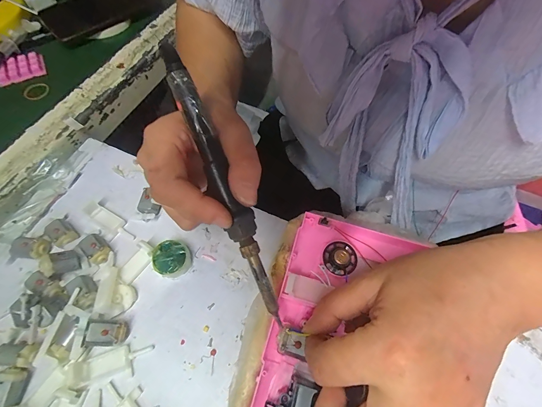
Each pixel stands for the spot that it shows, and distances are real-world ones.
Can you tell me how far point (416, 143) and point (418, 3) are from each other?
8.7 cm

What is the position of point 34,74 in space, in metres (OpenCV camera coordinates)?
(-0.334, -0.182, 0.400)

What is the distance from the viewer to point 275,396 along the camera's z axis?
0.198m

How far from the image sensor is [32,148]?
316mm

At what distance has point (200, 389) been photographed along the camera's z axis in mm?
227

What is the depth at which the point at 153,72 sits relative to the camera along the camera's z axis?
0.419 m

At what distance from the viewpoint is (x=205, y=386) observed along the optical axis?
0.228 metres

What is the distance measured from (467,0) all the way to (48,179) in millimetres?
390

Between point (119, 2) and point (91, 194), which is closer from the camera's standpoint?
point (91, 194)

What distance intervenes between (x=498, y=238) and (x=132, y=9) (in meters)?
0.570

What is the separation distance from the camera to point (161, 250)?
263 millimetres

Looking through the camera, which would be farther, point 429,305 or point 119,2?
point 119,2

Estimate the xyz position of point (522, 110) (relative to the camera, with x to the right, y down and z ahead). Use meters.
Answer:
(0.150, -0.056, 0.169)

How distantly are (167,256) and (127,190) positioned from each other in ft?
0.340

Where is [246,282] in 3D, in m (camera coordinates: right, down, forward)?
(-0.023, 0.074, 0.266)

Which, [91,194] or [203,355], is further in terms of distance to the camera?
[91,194]

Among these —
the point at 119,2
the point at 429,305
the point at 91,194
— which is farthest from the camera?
the point at 119,2

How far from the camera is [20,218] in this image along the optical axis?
0.959ft

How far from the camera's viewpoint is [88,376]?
226mm

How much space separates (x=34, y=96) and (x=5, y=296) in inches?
10.50

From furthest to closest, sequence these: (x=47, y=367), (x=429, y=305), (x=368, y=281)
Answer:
(x=47, y=367)
(x=368, y=281)
(x=429, y=305)

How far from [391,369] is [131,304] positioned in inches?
8.64

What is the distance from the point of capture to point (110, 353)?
234mm
